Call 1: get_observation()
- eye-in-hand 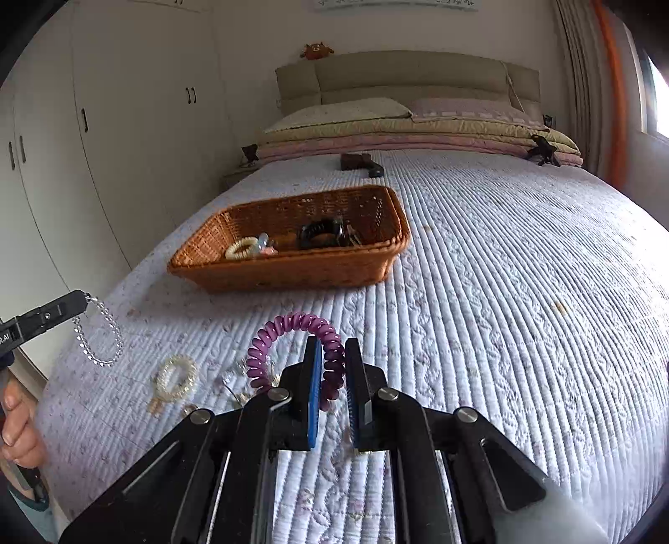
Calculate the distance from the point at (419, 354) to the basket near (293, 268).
Roughly 0.143 m.
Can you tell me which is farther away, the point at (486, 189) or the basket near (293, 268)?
The point at (486, 189), I'd say.
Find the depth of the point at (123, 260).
0.937 m or so.
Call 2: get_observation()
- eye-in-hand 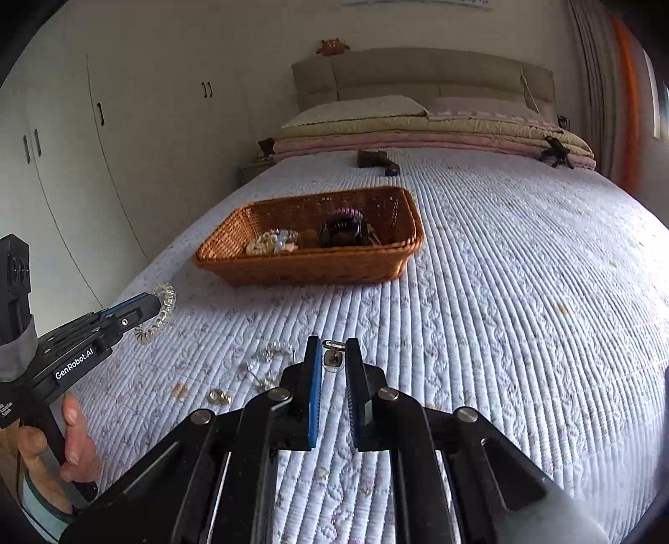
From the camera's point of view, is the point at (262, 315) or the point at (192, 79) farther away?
The point at (192, 79) is deeper.
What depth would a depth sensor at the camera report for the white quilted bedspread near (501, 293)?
The depth is 0.252 m.
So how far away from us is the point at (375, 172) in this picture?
0.694 m, roughly.
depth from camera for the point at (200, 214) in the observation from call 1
It's 0.624 m away.
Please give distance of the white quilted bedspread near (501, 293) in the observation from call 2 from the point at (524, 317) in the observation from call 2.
Straight line: 0.043 m.
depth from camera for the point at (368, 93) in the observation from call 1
Estimated at 1.320 m.
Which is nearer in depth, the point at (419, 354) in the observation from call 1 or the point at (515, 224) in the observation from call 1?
The point at (419, 354) in the observation from call 1, I think.
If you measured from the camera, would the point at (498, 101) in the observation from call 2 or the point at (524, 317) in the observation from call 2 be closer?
The point at (524, 317) in the observation from call 2 is closer to the camera.
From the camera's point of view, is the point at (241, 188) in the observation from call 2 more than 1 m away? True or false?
false
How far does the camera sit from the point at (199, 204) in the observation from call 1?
About 1.484 m.
